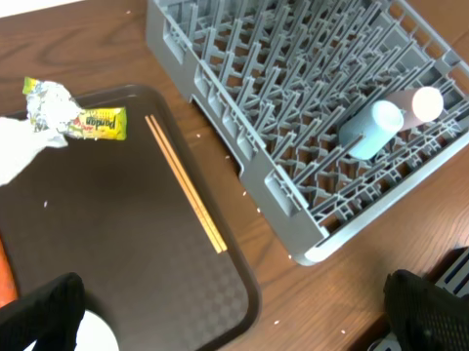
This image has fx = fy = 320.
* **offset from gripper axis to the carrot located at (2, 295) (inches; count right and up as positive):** -10, -8
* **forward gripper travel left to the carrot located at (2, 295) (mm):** 177
